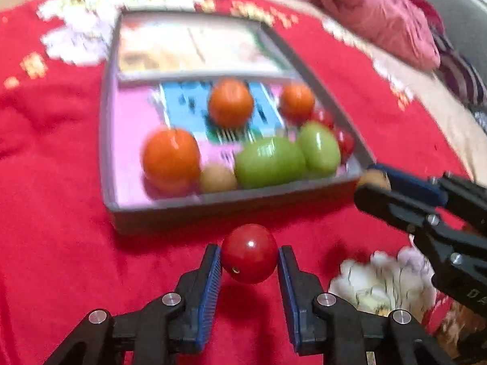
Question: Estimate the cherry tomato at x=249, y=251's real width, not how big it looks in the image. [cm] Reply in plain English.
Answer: The true width of the cherry tomato at x=249, y=251 is 2.7 centimeters.

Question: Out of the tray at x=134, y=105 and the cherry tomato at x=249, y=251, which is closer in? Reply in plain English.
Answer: Weighing the tray at x=134, y=105 against the cherry tomato at x=249, y=251 for camera distance, the nearer is the cherry tomato.

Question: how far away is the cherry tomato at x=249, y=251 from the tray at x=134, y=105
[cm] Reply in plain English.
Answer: Measured in 3D, the distance from the tray at x=134, y=105 to the cherry tomato at x=249, y=251 is 16.8 centimeters.

